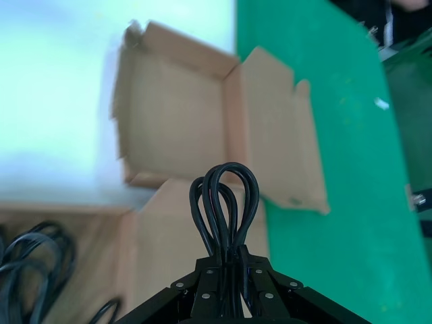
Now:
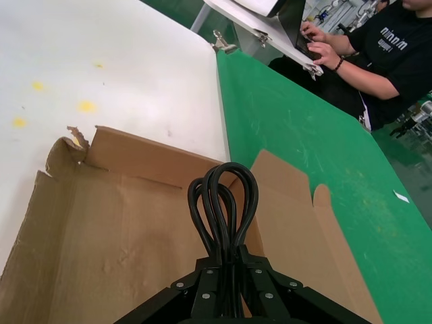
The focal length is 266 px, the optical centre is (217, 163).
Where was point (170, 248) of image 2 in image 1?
[190, 103]
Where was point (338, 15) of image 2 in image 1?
out of view
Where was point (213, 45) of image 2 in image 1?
out of view
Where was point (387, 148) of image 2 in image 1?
[418, 68]
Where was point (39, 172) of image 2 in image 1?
[121, 46]
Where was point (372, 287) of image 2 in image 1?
[322, 152]
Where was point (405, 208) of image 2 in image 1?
[380, 112]
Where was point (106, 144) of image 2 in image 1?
[154, 34]
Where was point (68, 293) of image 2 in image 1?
[138, 113]
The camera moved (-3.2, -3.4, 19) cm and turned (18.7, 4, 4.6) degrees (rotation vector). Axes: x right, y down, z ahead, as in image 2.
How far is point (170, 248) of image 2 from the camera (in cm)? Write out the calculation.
In image 1: (190, 103)
Lens distortion: small
With the camera's turn undone = (190, 103) rotated by (-18.7, -4, -4.6) degrees = (170, 194)
Parallax in y = 194 − 248 = -54 px
Pixels from centre = 194 − 163 = 31 px
Depth = (focal length × move down − pixels from centre × move ahead) / parallax = (266 × (-3.4) − 31 × 19) / (-54) = (-904.4 − 589) / (-54) = -1493.4 / (-54) = 27.7 cm
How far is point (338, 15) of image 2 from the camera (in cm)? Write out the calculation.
In image 1: out of view, so can't triangulate
Estimated depth ≈ 407.2 cm
